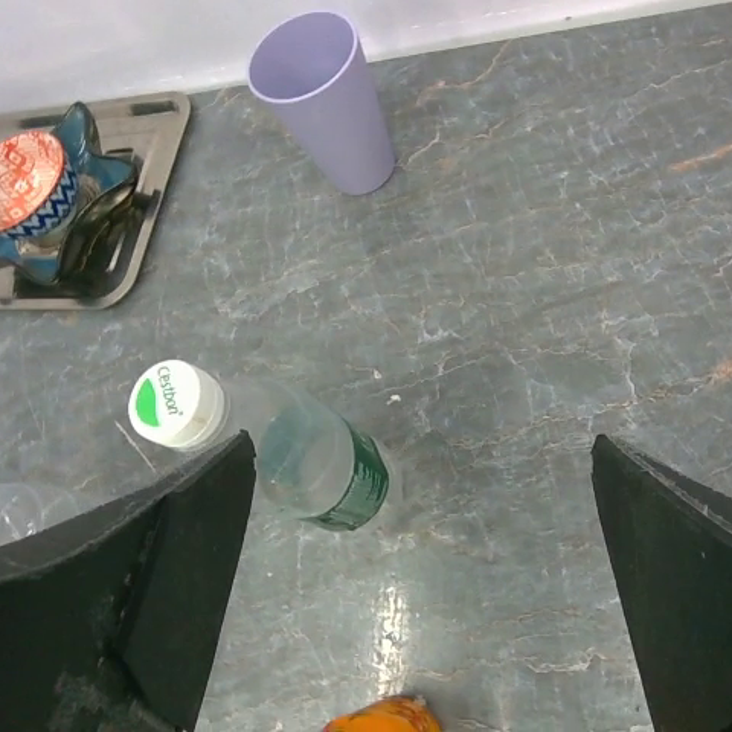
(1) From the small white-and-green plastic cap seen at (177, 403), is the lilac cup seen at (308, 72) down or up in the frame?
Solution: up
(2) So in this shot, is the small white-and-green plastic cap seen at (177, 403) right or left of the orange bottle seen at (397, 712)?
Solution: left
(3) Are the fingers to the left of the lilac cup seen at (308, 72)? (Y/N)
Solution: N
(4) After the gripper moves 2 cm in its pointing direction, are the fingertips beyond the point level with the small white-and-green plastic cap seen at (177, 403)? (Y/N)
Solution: N
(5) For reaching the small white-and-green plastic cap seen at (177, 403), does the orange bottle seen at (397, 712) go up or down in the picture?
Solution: up
